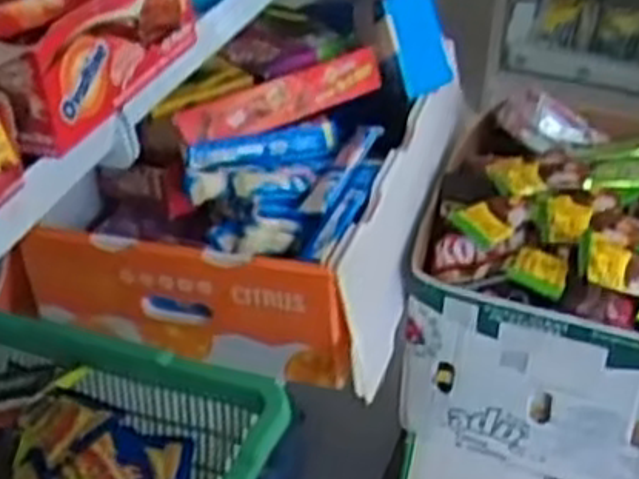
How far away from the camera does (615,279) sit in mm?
972

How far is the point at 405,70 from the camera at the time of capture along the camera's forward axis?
117.6cm

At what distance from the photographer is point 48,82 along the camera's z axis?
19.17 inches

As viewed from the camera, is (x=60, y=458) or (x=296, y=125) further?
(x=296, y=125)

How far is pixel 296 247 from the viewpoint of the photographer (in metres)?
0.936

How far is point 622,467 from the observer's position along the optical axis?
3.378 feet

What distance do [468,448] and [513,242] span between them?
22.3cm

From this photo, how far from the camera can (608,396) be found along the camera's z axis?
3.240ft

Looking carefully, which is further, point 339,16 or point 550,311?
point 339,16

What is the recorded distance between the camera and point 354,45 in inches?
44.14

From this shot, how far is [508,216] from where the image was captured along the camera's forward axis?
1054 millimetres

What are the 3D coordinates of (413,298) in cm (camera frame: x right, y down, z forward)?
(9.1, 5.7, 101.3)

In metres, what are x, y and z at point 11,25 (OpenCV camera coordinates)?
(-0.136, -0.095, 0.471)

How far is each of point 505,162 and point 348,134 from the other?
0.605 feet

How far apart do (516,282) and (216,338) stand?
29.4 centimetres

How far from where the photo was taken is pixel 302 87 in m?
1.042

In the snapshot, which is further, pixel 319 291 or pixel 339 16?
pixel 339 16

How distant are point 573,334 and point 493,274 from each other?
116 millimetres

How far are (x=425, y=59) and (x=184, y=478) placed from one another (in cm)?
57.4

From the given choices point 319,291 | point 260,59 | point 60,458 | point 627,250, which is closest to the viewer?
point 60,458

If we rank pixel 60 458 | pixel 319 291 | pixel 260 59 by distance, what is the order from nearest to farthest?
1. pixel 60 458
2. pixel 319 291
3. pixel 260 59

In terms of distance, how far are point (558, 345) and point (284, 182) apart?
298mm

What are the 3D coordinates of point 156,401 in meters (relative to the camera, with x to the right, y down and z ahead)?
(-0.127, 0.126, 0.821)
